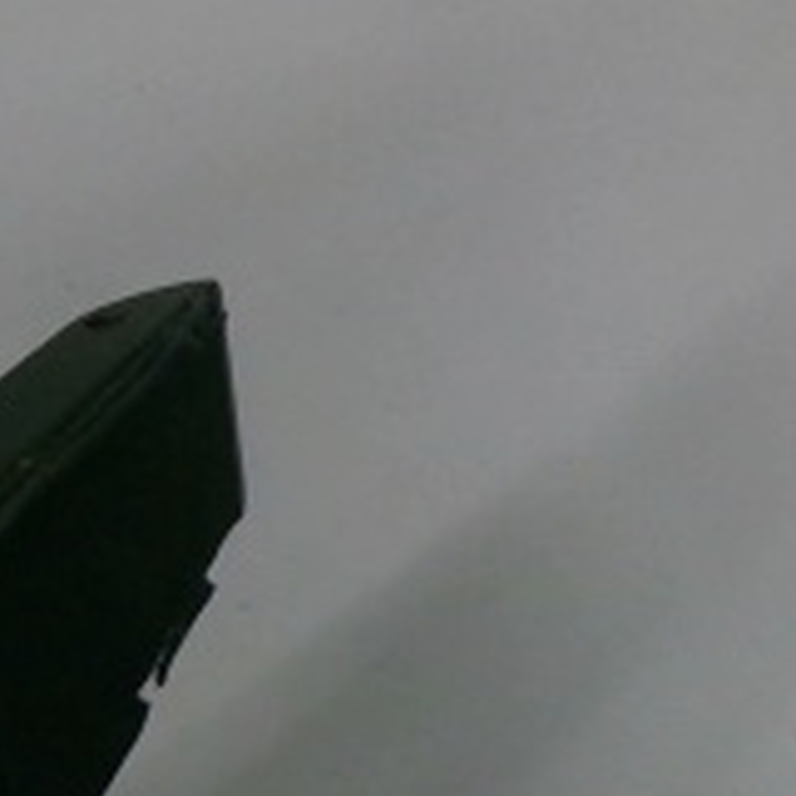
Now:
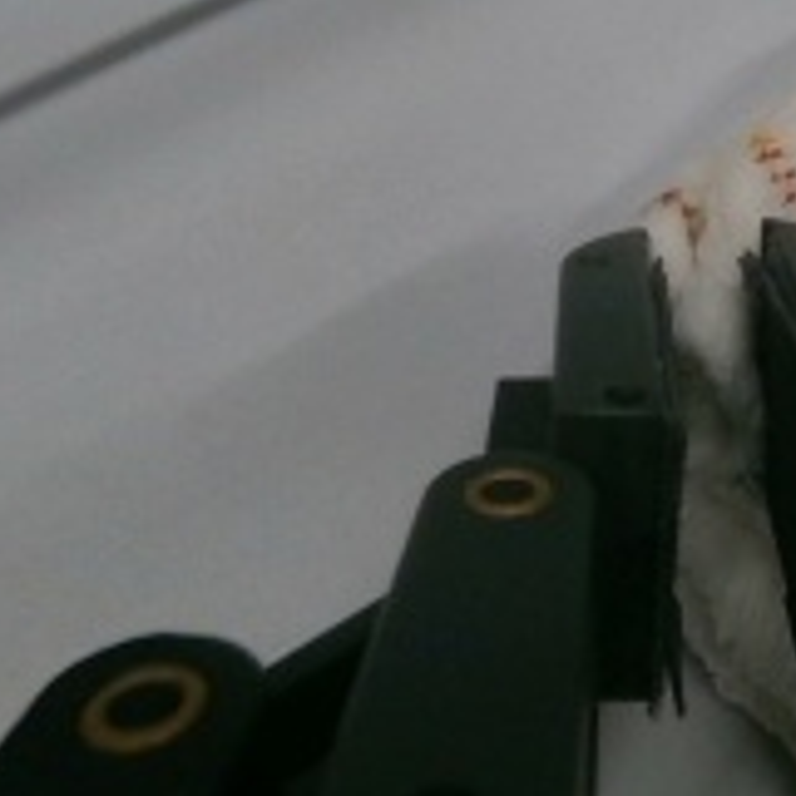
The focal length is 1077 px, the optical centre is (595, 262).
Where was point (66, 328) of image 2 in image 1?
out of view
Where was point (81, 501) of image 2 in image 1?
out of view
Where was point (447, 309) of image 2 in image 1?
out of view
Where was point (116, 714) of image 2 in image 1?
on the gripper
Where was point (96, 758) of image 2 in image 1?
on the gripper
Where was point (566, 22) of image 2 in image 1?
out of view
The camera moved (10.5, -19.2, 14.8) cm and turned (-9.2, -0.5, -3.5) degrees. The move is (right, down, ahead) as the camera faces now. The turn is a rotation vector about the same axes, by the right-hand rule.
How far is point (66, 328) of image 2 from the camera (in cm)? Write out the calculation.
Same point in image 1: out of view, so can't triangulate
Depth: about 10.9 cm
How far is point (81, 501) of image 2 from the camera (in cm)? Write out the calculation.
Same point in image 1: out of view, so can't triangulate
Depth: about 10.2 cm
